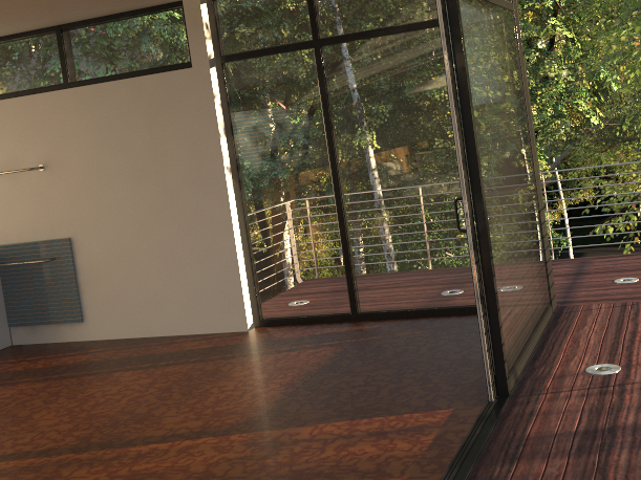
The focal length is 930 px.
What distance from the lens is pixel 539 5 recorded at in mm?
23093

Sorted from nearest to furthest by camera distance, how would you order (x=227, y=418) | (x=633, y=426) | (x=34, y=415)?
(x=633, y=426) < (x=227, y=418) < (x=34, y=415)

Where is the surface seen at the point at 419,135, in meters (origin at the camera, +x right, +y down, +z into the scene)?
(0.68, -0.72, 6.32)

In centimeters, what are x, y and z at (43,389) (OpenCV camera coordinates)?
(-177, 95, 609)

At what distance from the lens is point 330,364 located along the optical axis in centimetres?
565

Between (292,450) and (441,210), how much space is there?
2.57m

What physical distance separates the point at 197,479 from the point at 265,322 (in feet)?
9.64

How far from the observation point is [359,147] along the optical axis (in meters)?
6.49

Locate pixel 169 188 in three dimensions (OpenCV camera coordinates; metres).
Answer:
(-1.13, -0.39, 6.98)

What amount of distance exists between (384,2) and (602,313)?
2522 millimetres

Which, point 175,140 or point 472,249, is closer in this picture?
point 472,249

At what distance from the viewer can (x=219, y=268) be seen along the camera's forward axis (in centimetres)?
693

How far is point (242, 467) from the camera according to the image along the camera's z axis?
413 cm

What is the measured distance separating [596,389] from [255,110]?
3360 mm

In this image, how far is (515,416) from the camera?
166 inches

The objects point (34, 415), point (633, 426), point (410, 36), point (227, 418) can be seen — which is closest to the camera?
point (633, 426)

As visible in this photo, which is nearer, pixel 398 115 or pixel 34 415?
pixel 34 415

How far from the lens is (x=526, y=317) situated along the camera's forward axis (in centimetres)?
517

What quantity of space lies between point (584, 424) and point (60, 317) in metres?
4.75

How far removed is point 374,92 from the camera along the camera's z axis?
21.0 feet

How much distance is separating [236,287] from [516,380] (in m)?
2.75

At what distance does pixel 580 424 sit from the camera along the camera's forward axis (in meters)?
3.99
